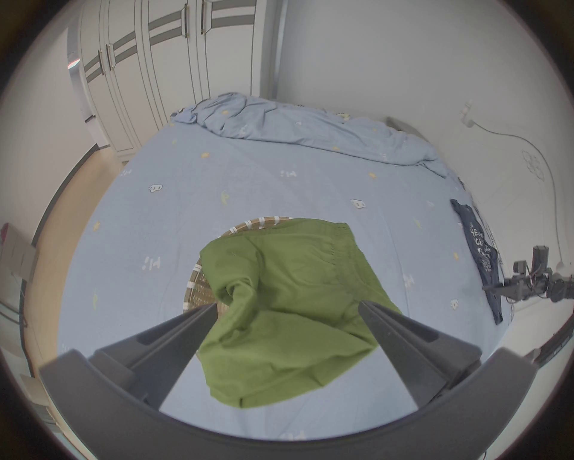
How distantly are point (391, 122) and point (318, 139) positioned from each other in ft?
4.255

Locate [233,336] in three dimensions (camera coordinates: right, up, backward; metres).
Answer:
(-0.058, -0.115, -0.141)

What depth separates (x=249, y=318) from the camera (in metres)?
0.160

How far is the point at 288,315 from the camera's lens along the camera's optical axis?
17.3 centimetres

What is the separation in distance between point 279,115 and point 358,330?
0.781 meters

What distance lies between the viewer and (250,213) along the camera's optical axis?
1.206 ft

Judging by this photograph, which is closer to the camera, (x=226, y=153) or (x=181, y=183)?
(x=181, y=183)

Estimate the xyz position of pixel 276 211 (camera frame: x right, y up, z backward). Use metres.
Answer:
(-0.027, 0.046, -0.378)

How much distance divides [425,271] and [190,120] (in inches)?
44.86

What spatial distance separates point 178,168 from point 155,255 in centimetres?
31.1

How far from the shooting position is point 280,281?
220mm

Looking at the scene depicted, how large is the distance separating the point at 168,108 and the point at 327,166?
48.26 inches

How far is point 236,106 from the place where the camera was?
584mm

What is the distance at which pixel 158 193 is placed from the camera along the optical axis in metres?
0.366

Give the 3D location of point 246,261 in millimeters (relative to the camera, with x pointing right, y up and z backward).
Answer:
(-54, -41, -196)

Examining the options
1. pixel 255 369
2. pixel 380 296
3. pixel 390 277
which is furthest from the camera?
pixel 390 277

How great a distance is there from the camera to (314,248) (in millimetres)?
230

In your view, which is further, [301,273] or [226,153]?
[226,153]

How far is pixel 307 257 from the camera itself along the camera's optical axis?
0.228 m

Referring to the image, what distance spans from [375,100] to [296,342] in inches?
73.59

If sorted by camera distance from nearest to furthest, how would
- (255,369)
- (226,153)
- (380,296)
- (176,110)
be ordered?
(255,369)
(380,296)
(226,153)
(176,110)

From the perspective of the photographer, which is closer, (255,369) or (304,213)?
(255,369)

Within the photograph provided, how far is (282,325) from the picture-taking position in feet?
0.525
